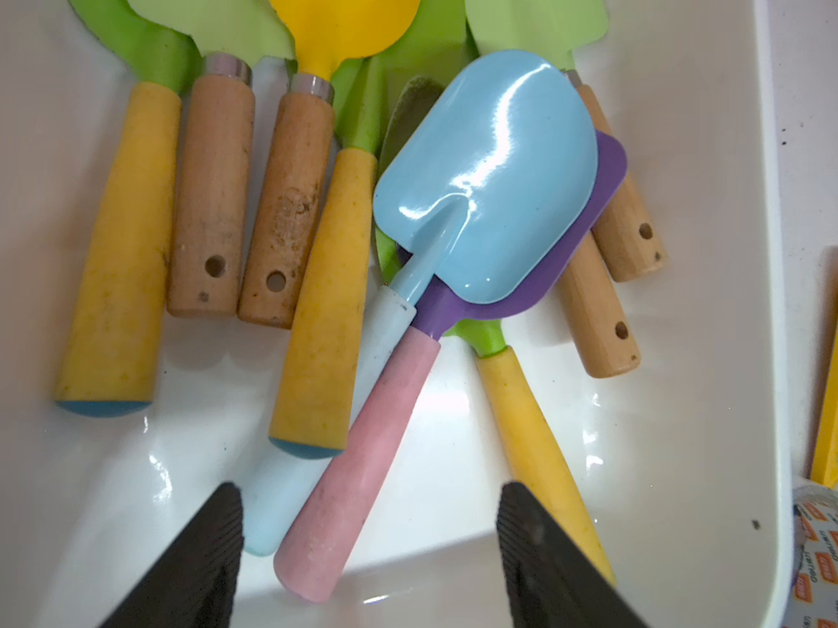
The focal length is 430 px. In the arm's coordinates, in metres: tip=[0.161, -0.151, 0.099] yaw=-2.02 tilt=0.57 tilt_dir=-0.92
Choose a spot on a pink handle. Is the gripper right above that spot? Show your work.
Pink handle: at (354, 467)
Going straight down, the gripper lands at: (334, 448)
Offset right in the picture ≈ 0.014 m
Offset up in the picture ≈ -0.017 m
Picture right, in the arm's axes = (cos(yaw), sin(yaw)) = (cos(-2.02), sin(-2.02)) = (-0.434, -0.901)
Picture up, in the arm's axes = (-sin(yaw), cos(yaw)) = (0.901, -0.434)
Move = offset right * picture right + offset up * picture up = 0.014 * (-0.434, -0.901) + (-0.017) * (0.901, -0.434) = (-0.021, -0.005) m
Target = tip + move = (0.161, -0.151) + (-0.021, -0.005) = (0.140, -0.156) m
Length of the move = sqrt((-0.021)^2 + (-0.005)^2) = 0.022 m
Lined up (within 0.02 m)? 0.022 >= 0.02, so no
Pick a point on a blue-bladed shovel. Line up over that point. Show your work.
Blue-bladed shovel: at (484, 174)
Going straight down, the gripper lands at: (334, 448)
Offset right in the picture ≈ 0.058 m
Offset up in the picture ≈ 0.084 m
Picture right, in the arm's axes = (cos(yaw), sin(yaw)) = (cos(-2.02), sin(-2.02)) = (-0.434, -0.901)
Picture up, in the arm's axes = (-sin(yaw), cos(yaw)) = (0.901, -0.434)
Move = offset right * picture right + offset up * picture up = 0.058 * (-0.434, -0.901) + 0.084 * (0.901, -0.434) = (0.051, -0.089) m
Target = tip + move = (0.161, -0.151) + (0.051, -0.089) = (0.212, -0.240) m
Length of the move = sqrt(0.051^2 + (-0.089)^2) = 0.103 m
Lined up before moving (within 0.02 m)? 0.103 >= 0.02, so no
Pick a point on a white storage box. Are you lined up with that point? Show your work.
White storage box: at (717, 222)
Going straight down, the gripper lands at: (334, 448)
Offset right in the picture ≈ 0.145 m
Offset up in the picture ≈ 0.068 m
Picture right, in the arm's axes = (cos(yaw), sin(yaw)) = (cos(-2.02), sin(-2.02)) = (-0.434, -0.901)
Picture up, in the arm's axes = (-sin(yaw), cos(yaw)) = (0.901, -0.434)
Move = offset right * picture right + offset up * picture up = 0.145 * (-0.434, -0.901) + 0.068 * (0.901, -0.434) = (-0.002, -0.160) m
Target = tip + move = (0.161, -0.151) + (-0.002, -0.160) = (0.159, -0.311) m
Length of the move = sqrt((-0.002)^2 + (-0.160)^2) = 0.160 m
Lined up (within 0.02 m)? 0.160 >= 0.02, so no
